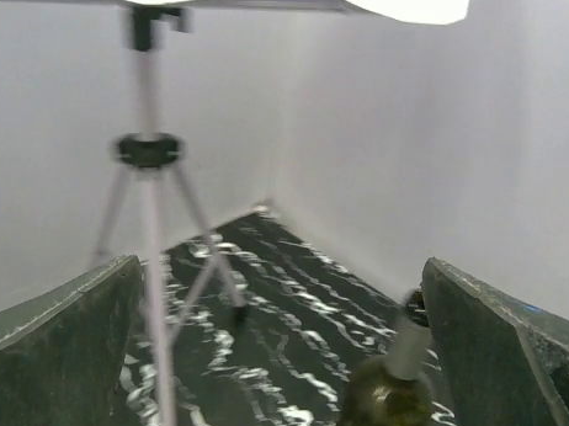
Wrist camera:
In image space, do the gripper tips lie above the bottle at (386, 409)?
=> Yes.
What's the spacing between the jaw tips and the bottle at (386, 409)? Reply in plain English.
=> The straight-line distance between the gripper tips and the bottle at (386, 409) is 10.3 inches.
